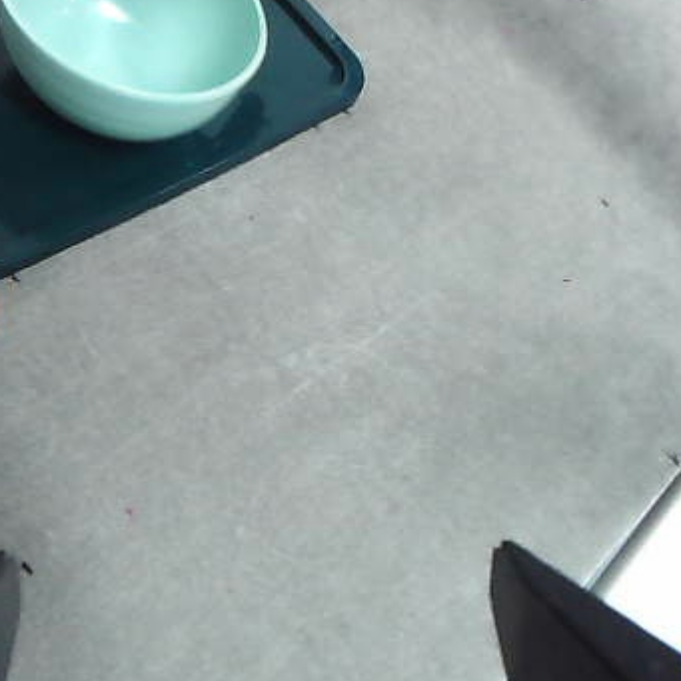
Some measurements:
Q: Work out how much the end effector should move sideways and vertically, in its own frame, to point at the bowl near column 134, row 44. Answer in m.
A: 0.064 m left; 0.057 m up
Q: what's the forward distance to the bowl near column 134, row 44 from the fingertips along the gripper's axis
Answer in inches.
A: 15.0 in
